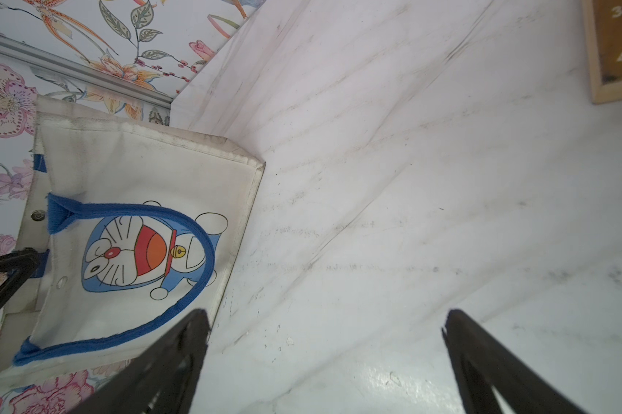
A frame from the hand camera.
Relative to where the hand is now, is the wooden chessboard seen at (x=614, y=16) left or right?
To grasp the wooden chessboard seen at (x=614, y=16), the jaws have to slide right.

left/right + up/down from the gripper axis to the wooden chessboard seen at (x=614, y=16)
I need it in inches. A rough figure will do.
In the gripper's frame, pointing the fingers straight at the wooden chessboard seen at (x=614, y=16) calls for a shift of 6 inches to the right and 4 inches up.

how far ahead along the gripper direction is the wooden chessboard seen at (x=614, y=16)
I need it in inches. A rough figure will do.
The along-axis distance from the fingertips to the wooden chessboard seen at (x=614, y=16) works out to 4 inches.

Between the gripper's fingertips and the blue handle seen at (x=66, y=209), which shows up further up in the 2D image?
In the 2D image, the blue handle seen at (x=66, y=209) appears further up.

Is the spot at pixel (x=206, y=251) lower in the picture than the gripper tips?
No.

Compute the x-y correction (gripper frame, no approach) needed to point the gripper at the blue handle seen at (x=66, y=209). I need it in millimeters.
The sideways and vertical offset from the gripper's axis to the blue handle seen at (x=66, y=209) is 250 millimeters to the left and 36 millimeters down.

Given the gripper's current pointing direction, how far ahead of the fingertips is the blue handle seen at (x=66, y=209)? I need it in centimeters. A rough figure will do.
Along where the gripper points, the separation between its tips and the blue handle seen at (x=66, y=209) is 14 centimeters.

